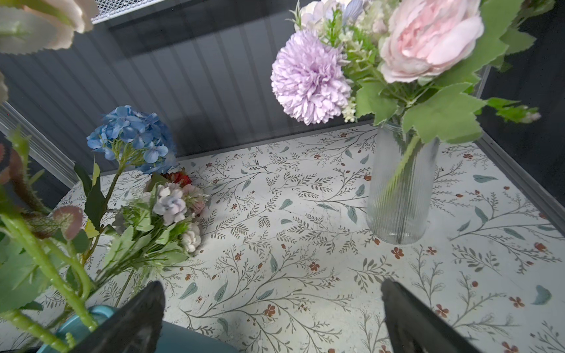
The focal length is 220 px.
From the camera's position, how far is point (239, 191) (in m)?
0.515

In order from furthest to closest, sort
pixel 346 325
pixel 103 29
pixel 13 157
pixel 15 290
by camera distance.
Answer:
pixel 103 29 → pixel 346 325 → pixel 15 290 → pixel 13 157

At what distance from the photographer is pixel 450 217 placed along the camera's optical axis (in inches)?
14.42

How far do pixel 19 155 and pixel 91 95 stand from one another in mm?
609

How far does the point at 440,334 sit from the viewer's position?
0.071 metres

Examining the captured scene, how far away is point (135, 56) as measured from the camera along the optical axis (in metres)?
0.502

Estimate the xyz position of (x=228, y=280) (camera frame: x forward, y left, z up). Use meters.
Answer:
(0.382, 0.093, -0.166)

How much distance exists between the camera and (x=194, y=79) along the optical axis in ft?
1.760

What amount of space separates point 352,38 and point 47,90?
80.1cm

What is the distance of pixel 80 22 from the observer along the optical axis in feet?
0.365

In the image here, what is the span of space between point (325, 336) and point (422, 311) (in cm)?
27.1

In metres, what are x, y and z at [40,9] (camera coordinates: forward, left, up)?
(0.101, 0.119, 0.077)

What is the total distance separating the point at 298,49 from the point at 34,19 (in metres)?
0.141

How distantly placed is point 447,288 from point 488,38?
0.289 metres

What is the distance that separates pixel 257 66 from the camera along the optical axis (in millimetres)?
516

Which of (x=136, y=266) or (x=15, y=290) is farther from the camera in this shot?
(x=136, y=266)

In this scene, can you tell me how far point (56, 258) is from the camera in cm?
14.3

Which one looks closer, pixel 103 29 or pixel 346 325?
pixel 346 325

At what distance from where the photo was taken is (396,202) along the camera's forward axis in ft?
1.006

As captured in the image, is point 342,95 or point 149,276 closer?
point 342,95

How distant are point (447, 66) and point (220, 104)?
53.7 centimetres

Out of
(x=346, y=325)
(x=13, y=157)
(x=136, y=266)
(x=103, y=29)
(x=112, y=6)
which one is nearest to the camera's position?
(x=13, y=157)

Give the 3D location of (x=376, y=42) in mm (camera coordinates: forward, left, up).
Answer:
(155, -66, 89)
